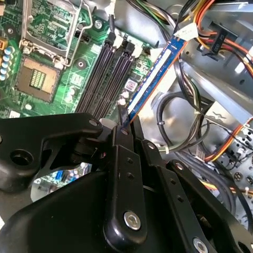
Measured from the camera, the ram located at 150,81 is 13.8 cm away.
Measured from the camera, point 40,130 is 8.3 cm away.
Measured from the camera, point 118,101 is 23.8 cm away.
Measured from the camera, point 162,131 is 25.6 cm away.
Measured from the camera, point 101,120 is 13.1 cm away.
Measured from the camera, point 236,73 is 24.0 cm away.
